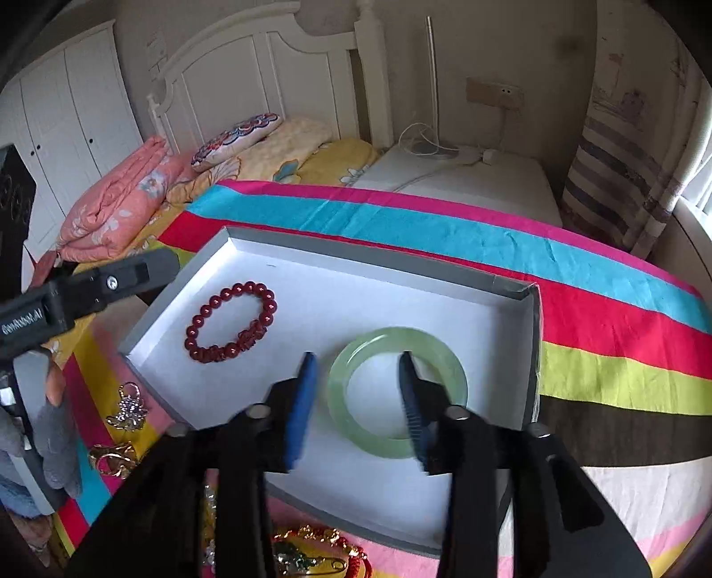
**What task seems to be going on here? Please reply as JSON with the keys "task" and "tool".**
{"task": "sorting or picking up jewelry around a shallow box", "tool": "two-jawed gripper"}

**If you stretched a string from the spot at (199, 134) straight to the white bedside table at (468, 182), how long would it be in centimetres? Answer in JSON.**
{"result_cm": 139.9}

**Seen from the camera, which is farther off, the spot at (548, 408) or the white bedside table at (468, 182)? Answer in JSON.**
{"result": "white bedside table at (468, 182)"}

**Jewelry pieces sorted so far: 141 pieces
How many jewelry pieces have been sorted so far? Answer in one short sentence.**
So far, 141 pieces have been sorted.

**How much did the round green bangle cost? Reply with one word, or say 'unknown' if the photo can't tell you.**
Unknown

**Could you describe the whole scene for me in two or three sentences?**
A gripper reaches over a shallow grey-edged box with a white inside, which holds some jewelry and rests on brightly striped fabric. More pieces of jewelry lie outside the box, and a gloved hand with another device is at the left. Behind it are a bed with a white headboard, pillows, a white cabinet and a curtain.

